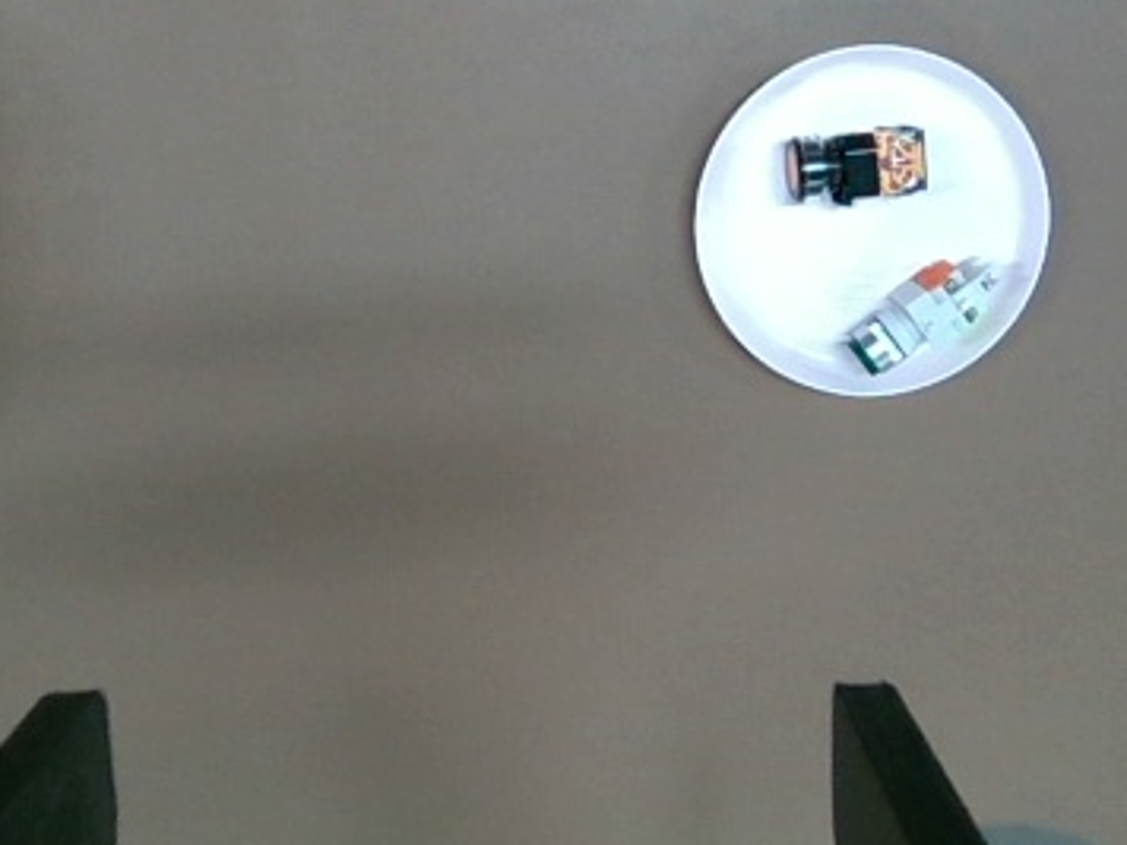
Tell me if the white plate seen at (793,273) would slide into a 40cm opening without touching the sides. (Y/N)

Y

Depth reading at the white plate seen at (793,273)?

65.6cm

